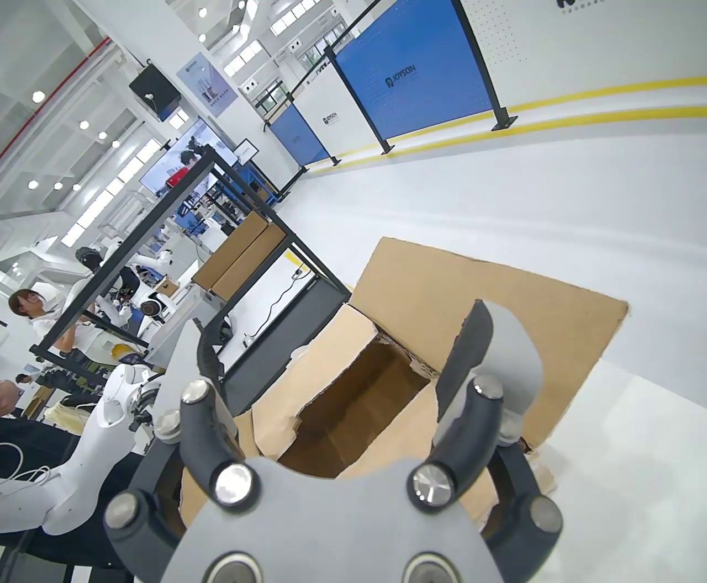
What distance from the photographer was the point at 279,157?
12.453 feet

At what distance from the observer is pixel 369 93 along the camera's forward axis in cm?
234.9

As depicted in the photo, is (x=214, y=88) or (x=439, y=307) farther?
(x=214, y=88)

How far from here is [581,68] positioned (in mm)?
1323

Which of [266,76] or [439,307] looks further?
[266,76]

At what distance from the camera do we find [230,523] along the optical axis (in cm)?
5.0

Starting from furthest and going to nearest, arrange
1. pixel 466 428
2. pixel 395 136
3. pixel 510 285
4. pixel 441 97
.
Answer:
pixel 395 136 > pixel 441 97 > pixel 510 285 > pixel 466 428

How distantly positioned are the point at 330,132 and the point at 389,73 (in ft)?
4.059

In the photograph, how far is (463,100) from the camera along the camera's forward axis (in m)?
1.889

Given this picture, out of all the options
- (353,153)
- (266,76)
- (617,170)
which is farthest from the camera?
(266,76)

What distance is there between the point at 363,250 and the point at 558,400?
68.11 inches

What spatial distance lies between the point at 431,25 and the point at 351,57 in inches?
30.98

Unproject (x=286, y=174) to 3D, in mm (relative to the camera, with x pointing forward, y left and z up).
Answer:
(3901, 928, 1731)

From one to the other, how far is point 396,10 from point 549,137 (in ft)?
4.324

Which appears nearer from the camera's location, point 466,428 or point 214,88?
point 466,428

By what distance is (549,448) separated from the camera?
298 mm

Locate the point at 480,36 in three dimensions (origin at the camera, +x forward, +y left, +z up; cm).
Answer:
(150.8, -81.0, 159.2)

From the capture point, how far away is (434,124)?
219.3 centimetres

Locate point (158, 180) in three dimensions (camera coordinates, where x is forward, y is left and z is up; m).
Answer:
(3.564, 2.634, 1.557)

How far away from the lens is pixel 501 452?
0.077 m

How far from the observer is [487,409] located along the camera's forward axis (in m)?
0.069

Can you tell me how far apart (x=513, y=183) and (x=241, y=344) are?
219.2cm

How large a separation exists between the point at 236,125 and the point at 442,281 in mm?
4241
